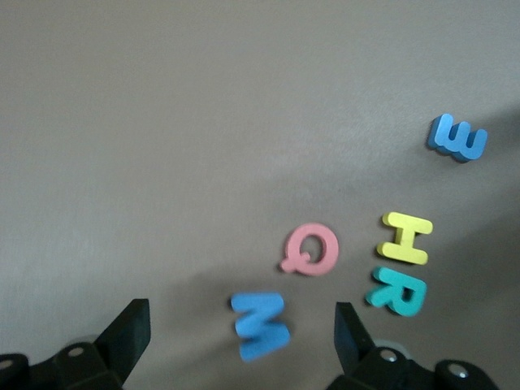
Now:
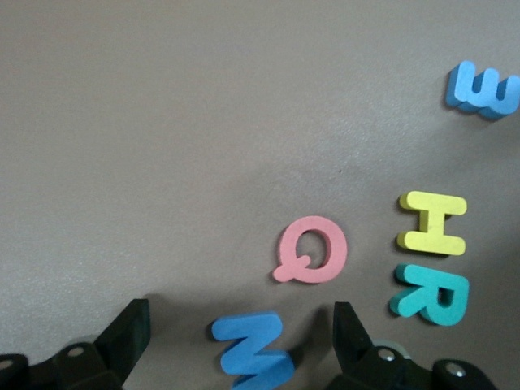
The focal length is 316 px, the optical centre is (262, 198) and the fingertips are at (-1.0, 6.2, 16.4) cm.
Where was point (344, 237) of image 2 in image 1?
[337, 242]
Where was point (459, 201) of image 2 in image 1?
[427, 223]
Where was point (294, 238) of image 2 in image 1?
[299, 239]
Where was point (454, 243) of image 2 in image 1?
[419, 255]
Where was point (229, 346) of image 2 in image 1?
[243, 316]
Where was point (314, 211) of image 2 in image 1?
[316, 220]
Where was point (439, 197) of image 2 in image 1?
[413, 219]
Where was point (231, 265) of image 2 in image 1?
[247, 254]
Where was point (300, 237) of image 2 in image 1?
[303, 239]
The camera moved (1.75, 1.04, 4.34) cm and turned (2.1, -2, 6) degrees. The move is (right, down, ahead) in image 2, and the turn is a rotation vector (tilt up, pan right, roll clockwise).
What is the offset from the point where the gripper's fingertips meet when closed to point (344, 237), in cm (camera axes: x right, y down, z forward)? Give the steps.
Same point in image 1: (337, 242)
Lens distortion: small
Corrected for the turn = (337, 242) rotated by (-2.1, 2, -6) degrees = (354, 246)
Shift in x = 354 − 344 = 10 px
Pixels from centre = 354 − 262 = 92 px
Depth = (focal length × move right − pixels from centre × move ahead) ÷ shift = (316 × 1.75 − 92 × 4.34) ÷ 10 = (553 − 399.28) ÷ 10 = 153.72 ÷ 10 = 15.4 cm
Right of the camera = (x − centre x) × depth ÷ focal length = (344 − 262) × 15.4 ÷ 316 = 4.0 cm
Down from the camera = (y − centre y) × depth ÷ focal length = (237 − 198) × 15.4 ÷ 316 = 1.9 cm
Offset = (right, down, depth) − fingertips = (4.0, 1.9, 15.4) − (-1.0, 6.2, 16.4) = (5.0, -4.3, -1.0) cm
If I closed now, would that point be between the fingertips? no
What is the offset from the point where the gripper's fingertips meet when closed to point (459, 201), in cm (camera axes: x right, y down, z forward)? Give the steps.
Same point in image 1: (427, 223)
Lens distortion: small
Corrected for the turn = (427, 223) rotated by (-2.1, 2, -6) degrees = (444, 217)
Shift in y = 217 − 201 = 16 px
Pixels from centre = 217 − 198 = 19 px
Depth = (focal length × move down − pixels from centre × move ahead) ÷ shift = (316 × 1.04 − 19 × 4.34) ÷ 16 = (328.64 − 82.46) ÷ 16 = 246.18 ÷ 16 = 15.4 cm
Right of the camera = (x − centre x) × depth ÷ focal length = (459 − 262) × 15.4 ÷ 316 = 9.6 cm
Down from the camera = (y − centre y) × depth ÷ focal length = (201 − 198) × 15.4 ÷ 316 = 0.1 cm
Offset = (right, down, depth) − fingertips = (9.6, 0.1, 15.4) − (-1.0, 6.2, 16.4) = (10.6, -6.1, -1.0) cm
If I closed now, would that point be between the fingertips? no
